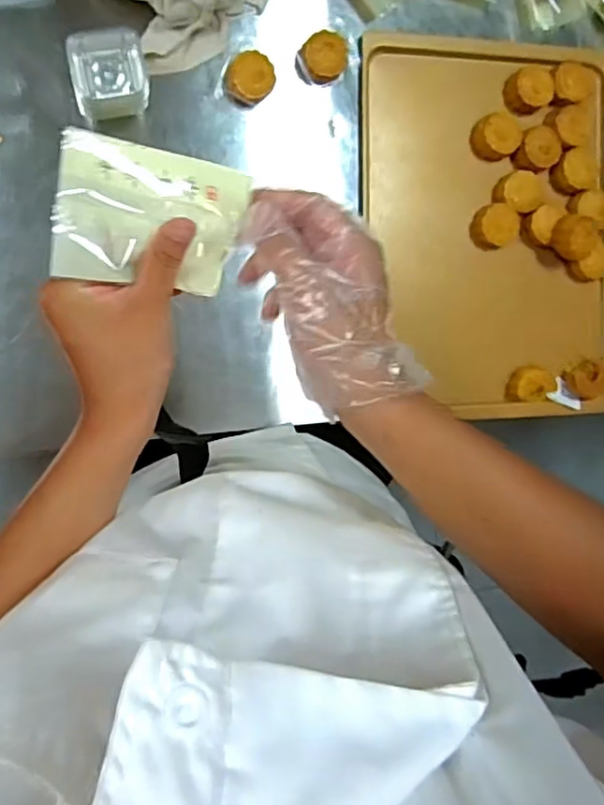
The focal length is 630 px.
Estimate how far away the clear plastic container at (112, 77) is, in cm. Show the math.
Opposite edges: (98, 29), (118, 119)
True size ≈ 8.9 cm
Size in the image = √((118 - 98)² + (119 - 29)²) = 92 px
Distance = focal length × true size / size in the image = 630 × 8.9 / 92 = 60.9 cm
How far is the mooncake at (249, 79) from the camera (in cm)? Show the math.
Opposite edges: (249, 49), (249, 108)
True size ≈ 6.2 cm
Size in the image = 108 - 49 = 59 px
Distance = focal length × true size / size in the image = 630 × 6.2 / 59 = 66.2 cm
